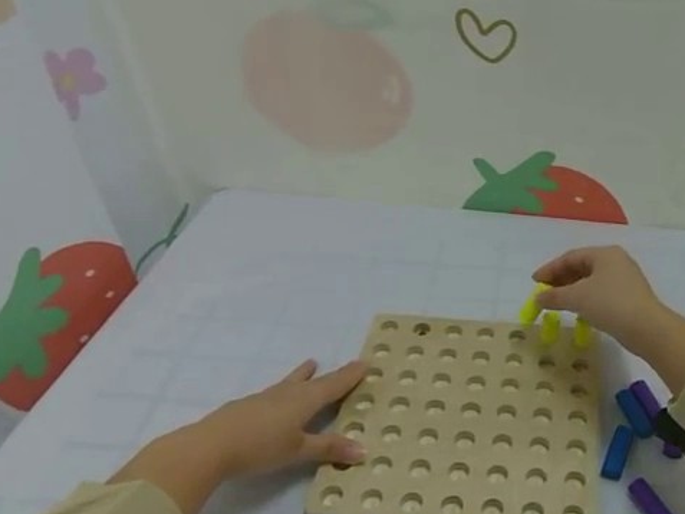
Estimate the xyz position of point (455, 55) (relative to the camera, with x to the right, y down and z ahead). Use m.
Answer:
(0.095, -0.196, 0.635)

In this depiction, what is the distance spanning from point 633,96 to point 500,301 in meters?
0.236

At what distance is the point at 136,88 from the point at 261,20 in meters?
0.156

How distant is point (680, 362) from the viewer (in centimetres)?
43.9

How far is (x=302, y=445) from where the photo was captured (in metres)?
0.524

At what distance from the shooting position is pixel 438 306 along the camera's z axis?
0.661 metres

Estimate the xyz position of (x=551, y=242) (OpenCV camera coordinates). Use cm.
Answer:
(20.3, -1.3, 71.1)

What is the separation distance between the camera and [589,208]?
711 millimetres

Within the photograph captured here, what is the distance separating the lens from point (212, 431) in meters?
0.496

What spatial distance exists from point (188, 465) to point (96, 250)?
1.033 ft

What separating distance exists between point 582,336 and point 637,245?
0.187 meters

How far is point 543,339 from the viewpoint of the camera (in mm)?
582

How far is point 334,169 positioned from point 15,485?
15.01 inches

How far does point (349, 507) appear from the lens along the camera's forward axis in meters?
0.521

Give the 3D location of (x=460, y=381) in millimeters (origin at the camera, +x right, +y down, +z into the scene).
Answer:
(91, 107, 580)

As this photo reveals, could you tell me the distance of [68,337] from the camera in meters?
0.729

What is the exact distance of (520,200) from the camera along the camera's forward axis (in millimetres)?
733
